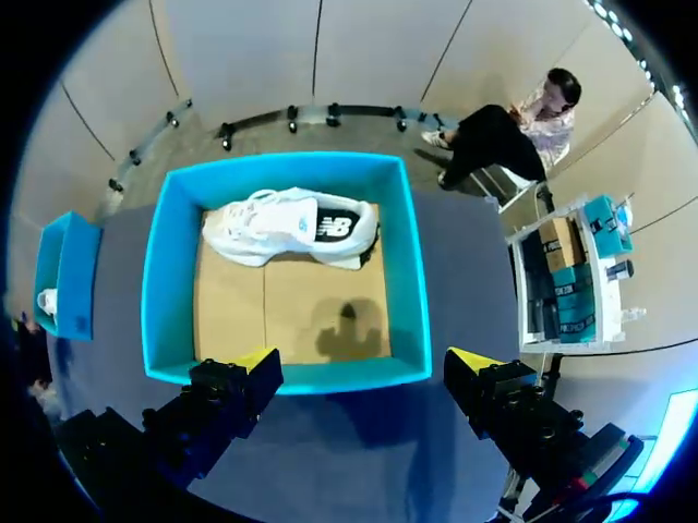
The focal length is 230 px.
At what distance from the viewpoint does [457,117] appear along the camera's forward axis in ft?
5.104

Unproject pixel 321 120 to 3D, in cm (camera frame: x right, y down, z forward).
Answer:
(-32.4, -110.6, 144.4)

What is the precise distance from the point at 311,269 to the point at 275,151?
1.310m

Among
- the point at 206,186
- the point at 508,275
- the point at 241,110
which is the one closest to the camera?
the point at 206,186

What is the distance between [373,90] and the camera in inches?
50.55

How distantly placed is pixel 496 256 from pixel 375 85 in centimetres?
148.3

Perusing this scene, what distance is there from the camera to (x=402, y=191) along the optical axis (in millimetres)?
299

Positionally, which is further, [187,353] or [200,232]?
[200,232]

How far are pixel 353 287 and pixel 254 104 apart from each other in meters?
1.570

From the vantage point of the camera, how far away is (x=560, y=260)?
920mm

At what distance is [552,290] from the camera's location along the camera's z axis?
99.3 cm

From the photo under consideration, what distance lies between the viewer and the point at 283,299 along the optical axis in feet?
1.188

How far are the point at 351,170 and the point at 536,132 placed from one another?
118.1 centimetres

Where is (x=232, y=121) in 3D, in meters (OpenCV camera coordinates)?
(-0.958, -1.067, 1.215)

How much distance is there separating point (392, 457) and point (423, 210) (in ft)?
1.650

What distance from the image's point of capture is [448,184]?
1.409m

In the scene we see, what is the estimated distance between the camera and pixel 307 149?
1.352m

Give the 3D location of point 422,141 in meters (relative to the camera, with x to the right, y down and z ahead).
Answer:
(0.453, -0.989, 1.556)

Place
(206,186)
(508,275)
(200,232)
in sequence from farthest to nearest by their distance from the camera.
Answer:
1. (508,275)
2. (200,232)
3. (206,186)

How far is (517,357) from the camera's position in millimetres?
415

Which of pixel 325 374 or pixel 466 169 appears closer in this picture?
pixel 325 374

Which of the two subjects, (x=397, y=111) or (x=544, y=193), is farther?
(x=544, y=193)

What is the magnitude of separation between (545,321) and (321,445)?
4.512ft
